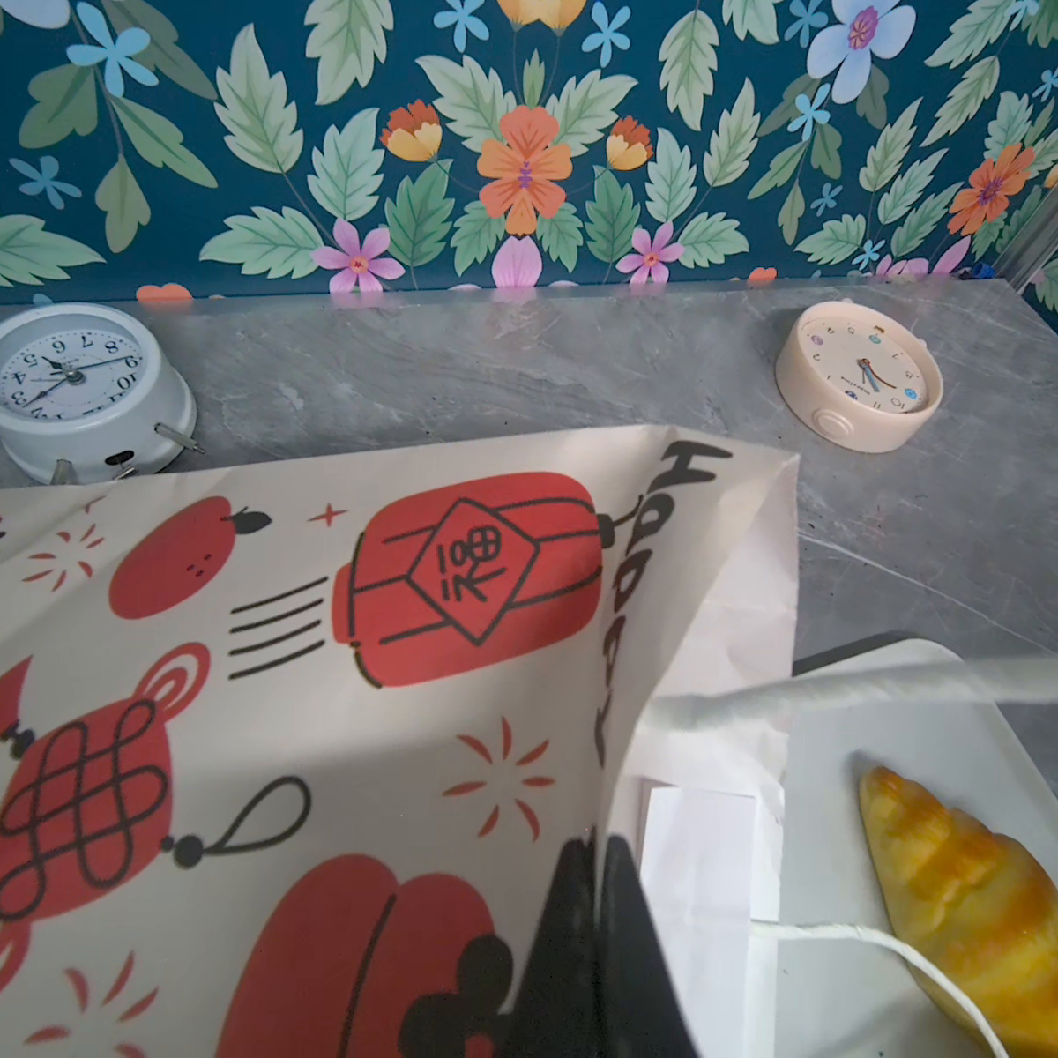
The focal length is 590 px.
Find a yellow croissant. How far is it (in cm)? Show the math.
Location: (978, 912)
Endpoints: (937, 966), (1040, 868)
Apparent size = sqrt((1040 - 937)**2 + (966 - 868)**2) = 142 px
Physical size ~ 6.4 cm
Distance = focal length * physical size / apparent size = 590 * 6.4 / 142 = 26.6 cm
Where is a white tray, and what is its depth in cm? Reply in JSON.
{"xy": [848, 1001], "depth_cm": 26.0}
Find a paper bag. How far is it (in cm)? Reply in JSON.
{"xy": [207, 747], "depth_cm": 15.7}
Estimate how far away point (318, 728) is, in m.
0.15
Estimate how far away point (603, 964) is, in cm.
7.1
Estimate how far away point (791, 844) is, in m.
0.29
